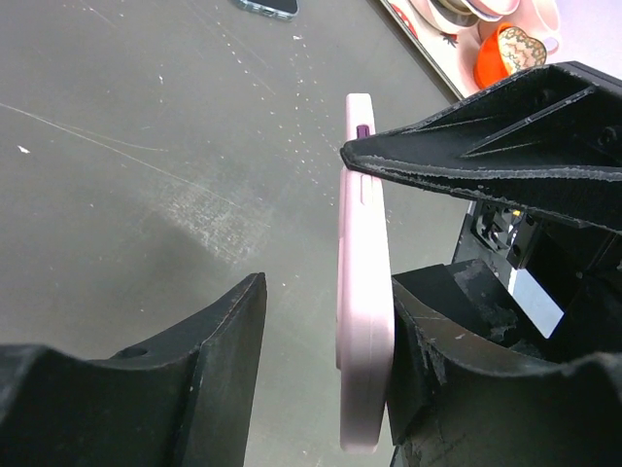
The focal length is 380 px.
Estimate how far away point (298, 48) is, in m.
0.39
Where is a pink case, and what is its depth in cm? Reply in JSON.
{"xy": [365, 325], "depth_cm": 8.5}
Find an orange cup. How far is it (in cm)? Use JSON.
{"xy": [489, 70], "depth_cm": 55.3}
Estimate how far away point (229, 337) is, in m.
0.09
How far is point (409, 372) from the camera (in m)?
0.09
